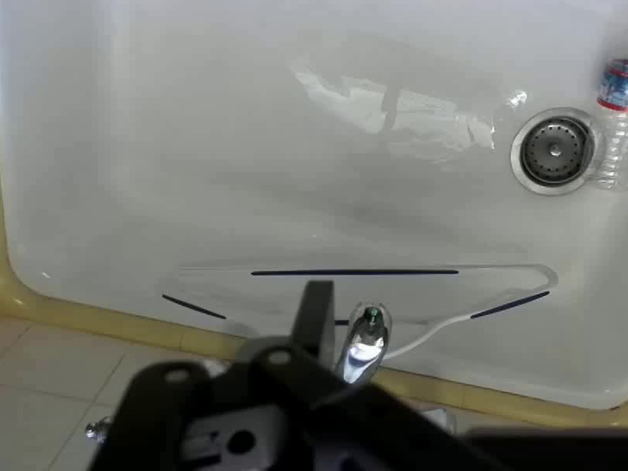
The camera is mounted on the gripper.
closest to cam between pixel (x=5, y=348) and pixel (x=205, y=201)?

Pixel (x=5, y=348).

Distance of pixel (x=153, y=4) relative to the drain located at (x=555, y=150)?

49.4 centimeters.

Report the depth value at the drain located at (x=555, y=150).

67.1 centimeters.

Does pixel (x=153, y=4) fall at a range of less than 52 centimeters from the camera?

No.

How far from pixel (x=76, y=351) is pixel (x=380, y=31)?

47.8 centimeters.

